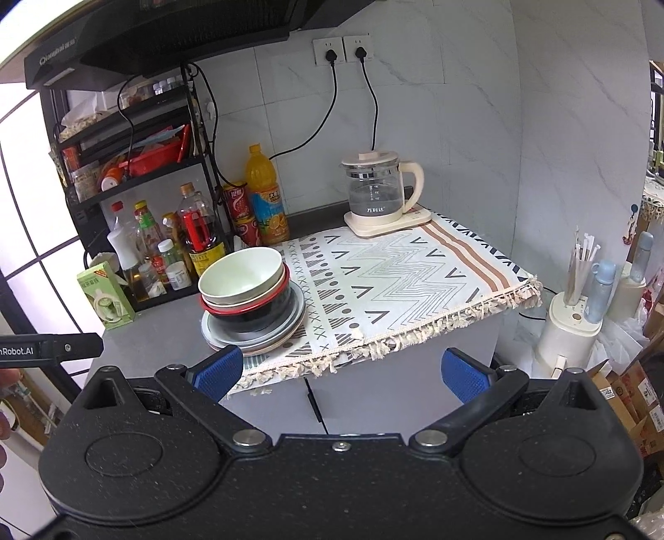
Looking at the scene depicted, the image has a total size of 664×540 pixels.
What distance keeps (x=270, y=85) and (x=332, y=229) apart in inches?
17.16

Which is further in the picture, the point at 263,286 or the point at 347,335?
the point at 347,335

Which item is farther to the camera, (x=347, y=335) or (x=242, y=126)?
(x=242, y=126)

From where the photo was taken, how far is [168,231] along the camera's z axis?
661mm

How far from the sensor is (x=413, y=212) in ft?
2.707

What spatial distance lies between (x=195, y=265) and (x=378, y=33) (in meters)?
0.808

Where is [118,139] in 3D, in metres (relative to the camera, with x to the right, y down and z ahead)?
(-0.574, -0.346, 0.587)

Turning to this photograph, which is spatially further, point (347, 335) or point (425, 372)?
point (425, 372)

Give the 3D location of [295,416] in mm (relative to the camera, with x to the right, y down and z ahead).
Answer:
(-95, 296, 592)

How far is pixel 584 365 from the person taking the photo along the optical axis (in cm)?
73.3

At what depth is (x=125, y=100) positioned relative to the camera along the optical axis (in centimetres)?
49.4

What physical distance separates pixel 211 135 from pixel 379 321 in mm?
626

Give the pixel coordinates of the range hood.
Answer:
(165, 33)

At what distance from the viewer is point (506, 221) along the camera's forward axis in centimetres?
118.4

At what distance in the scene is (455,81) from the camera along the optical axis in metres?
0.822

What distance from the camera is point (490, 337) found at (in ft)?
2.182

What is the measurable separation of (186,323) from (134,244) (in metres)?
0.261

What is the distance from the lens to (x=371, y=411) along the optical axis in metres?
0.658
